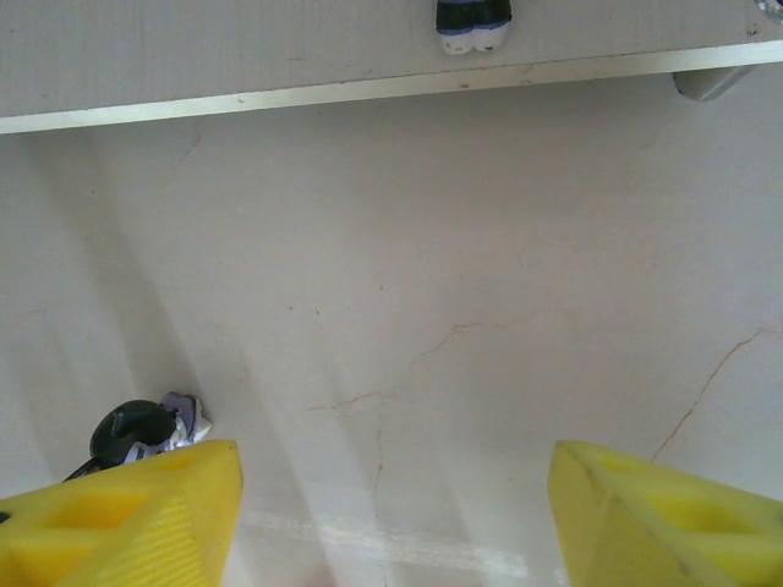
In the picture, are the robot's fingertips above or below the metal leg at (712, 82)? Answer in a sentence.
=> The robot's fingertips appear below the metal leg at (712, 82) in the picture.
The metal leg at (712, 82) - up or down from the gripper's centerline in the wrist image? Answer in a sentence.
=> Per the wrist feed, pointing the jaws at the metal leg at (712, 82) needs a move up.
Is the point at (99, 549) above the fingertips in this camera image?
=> No.
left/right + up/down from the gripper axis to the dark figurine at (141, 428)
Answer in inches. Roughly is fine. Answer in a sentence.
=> The sideways and vertical offset from the gripper's axis to the dark figurine at (141, 428) is 4 inches left and 3 inches down.
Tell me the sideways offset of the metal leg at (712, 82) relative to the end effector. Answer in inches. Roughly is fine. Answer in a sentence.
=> The horizontal offset in the image from the tool tip to the metal leg at (712, 82) is 5 inches right.
